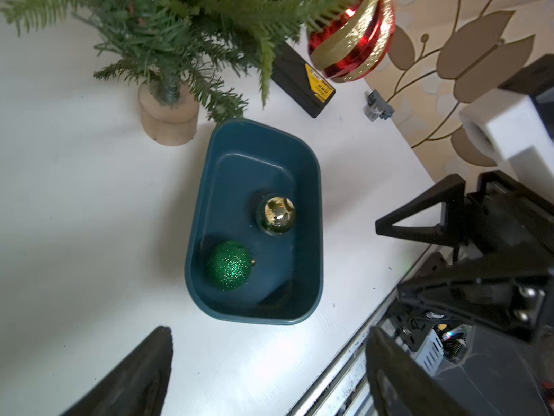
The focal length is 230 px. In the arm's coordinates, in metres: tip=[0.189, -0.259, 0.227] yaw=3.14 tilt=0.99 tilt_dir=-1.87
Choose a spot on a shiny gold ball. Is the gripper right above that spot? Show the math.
Shiny gold ball: pixel (276, 211)
Spot straight below the gripper: (195, 332)
Offset right in the image ≈ 0.082 m
Offset up in the image ≈ 0.137 m
Image right, in the arm's axes = (cos(yaw), sin(yaw)) = (cos(3.14), sin(3.14)) = (-1.000, 0.002)
Image up, in the arm's axes = (-sin(yaw), cos(yaw)) = (-0.002, -1.000)
Move = offset right × image right + offset up × image up = 0.082 × (-1.000, 0.002) + 0.137 × (-0.002, -1.000) = (-0.082, -0.137) m
New position = tip + move = (0.189, -0.259) + (-0.082, -0.137) = (0.107, -0.396) m
Distance to move = √((-0.082)² + (-0.137)²) = 0.160 m
Lined up (within 0.02 m)? 0.160 ≥ 0.02, so no
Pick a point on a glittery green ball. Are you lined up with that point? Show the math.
Glittery green ball: pixel (230, 259)
Spot straight below the gripper: (195, 332)
Offset right in the image ≈ 0.022 m
Offset up in the image ≈ 0.070 m
Image right, in the arm's axes = (cos(yaw), sin(yaw)) = (cos(3.14), sin(3.14)) = (-1.000, 0.002)
Image up, in the arm's axes = (-sin(yaw), cos(yaw)) = (-0.002, -1.000)
Move = offset right × image right + offset up × image up = 0.022 × (-1.000, 0.002) + 0.070 × (-0.002, -1.000) = (-0.022, -0.070) m
New position = tip + move = (0.189, -0.259) + (-0.022, -0.070) = (0.167, -0.329) m
Distance to move = √((-0.022)² + (-0.070)²) = 0.073 m
Lined up (within 0.02 m)? 0.073 ≥ 0.02, so no
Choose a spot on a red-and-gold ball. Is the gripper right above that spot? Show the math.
Red-and-gold ball: pixel (350, 45)
Spot straight below the gripper: (195, 332)
Offset right in the image ≈ 0.063 m
Offset up in the image ≈ 0.193 m
Image right, in the arm's axes = (cos(yaw), sin(yaw)) = (cos(3.14), sin(3.14)) = (-1.000, 0.002)
Image up, in the arm's axes = (-sin(yaw), cos(yaw)) = (-0.002, -1.000)
Move = offset right × image right + offset up × image up = 0.063 × (-1.000, 0.002) + 0.193 × (-0.002, -1.000) = (-0.063, -0.193) m
New position = tip + move = (0.189, -0.259) + (-0.063, -0.193) = (0.126, -0.452) m
Distance to move = √((-0.063)² + (-0.193)²) = 0.203 m
Lined up (within 0.02 m)? 0.203 ≥ 0.02, so no
